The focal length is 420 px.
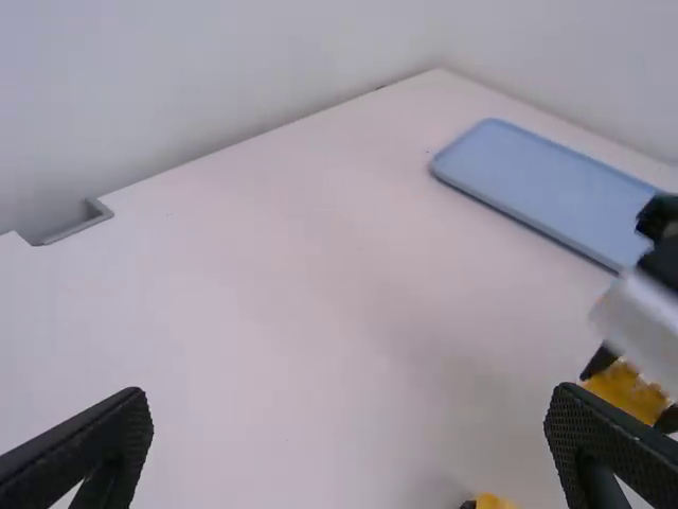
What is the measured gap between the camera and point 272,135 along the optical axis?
52.0 cm

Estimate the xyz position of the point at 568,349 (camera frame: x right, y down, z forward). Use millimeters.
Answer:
(192, 79, 358)

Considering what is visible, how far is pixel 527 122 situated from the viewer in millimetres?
722

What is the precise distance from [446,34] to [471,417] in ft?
2.53

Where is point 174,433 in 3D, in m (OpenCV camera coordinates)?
(-0.102, 0.102, 0.240)

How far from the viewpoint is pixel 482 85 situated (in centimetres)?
81.3

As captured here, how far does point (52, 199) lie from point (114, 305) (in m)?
0.14

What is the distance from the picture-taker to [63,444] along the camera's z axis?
0.07m

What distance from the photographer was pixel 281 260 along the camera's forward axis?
14.24 inches

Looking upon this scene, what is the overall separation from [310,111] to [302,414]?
472 mm

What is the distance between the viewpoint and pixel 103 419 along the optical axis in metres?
0.08

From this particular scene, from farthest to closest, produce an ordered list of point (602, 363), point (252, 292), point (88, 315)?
point (252, 292) > point (88, 315) > point (602, 363)

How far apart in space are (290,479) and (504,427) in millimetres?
153

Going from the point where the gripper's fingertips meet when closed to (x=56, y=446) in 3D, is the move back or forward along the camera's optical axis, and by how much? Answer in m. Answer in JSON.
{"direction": "back", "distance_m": 0.029}

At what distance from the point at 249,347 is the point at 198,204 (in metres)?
0.17

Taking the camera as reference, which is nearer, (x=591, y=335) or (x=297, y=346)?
(x=297, y=346)

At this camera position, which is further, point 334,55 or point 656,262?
point 334,55

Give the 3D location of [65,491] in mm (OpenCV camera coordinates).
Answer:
(-47, 39, 68)

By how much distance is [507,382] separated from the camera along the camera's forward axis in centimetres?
31.8

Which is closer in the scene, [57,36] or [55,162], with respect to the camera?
[57,36]

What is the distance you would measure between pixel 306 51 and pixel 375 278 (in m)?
0.34

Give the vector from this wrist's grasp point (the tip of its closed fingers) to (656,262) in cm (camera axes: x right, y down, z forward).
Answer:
(12.9, -3.3, 7.8)

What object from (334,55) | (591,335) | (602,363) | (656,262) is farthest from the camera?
(334,55)

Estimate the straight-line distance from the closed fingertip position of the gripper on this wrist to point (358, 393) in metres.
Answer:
0.20

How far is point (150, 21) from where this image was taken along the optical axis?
354 millimetres

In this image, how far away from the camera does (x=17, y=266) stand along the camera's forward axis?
0.986ft

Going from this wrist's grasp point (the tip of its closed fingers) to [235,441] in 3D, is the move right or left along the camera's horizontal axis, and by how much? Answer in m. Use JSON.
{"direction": "left", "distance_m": 0.067}
